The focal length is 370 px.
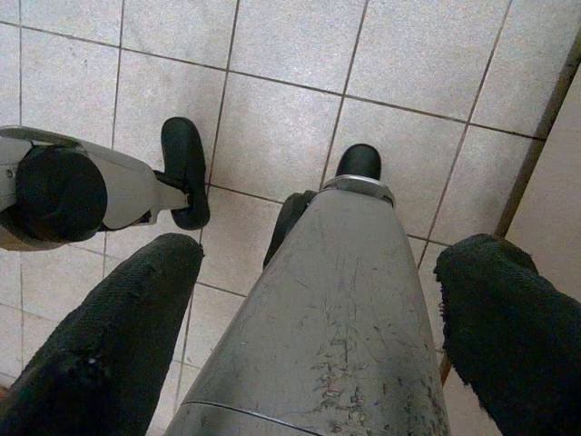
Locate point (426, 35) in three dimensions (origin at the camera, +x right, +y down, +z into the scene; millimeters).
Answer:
(191, -249, 513)

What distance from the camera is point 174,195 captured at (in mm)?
506

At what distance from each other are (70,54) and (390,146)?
56.2cm

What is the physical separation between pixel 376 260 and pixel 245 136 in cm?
49.0

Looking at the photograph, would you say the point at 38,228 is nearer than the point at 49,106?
Yes

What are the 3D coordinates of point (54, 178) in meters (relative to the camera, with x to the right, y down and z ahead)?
(-0.182, -0.028, 0.285)

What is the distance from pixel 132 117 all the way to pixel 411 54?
1.515 ft

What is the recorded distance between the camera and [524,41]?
1.610 ft

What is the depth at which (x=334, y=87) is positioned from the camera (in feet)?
1.826

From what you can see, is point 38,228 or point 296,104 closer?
point 38,228

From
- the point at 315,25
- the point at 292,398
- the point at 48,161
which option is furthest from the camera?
the point at 315,25

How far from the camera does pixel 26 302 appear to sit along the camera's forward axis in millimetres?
806

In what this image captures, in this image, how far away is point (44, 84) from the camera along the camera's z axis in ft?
2.151

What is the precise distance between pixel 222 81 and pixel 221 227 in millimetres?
247

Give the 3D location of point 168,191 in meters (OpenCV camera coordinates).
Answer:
(-0.160, -0.030, 0.484)

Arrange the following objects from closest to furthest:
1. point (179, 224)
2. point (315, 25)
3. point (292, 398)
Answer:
point (292, 398) < point (315, 25) < point (179, 224)

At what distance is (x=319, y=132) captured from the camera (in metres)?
0.583

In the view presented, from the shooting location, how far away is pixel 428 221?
0.578 metres

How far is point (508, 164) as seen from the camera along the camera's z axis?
536 millimetres

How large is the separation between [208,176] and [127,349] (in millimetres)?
591

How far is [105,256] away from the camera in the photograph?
0.718 meters

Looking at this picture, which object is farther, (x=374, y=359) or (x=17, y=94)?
(x=17, y=94)

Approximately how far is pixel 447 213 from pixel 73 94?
2.175 ft
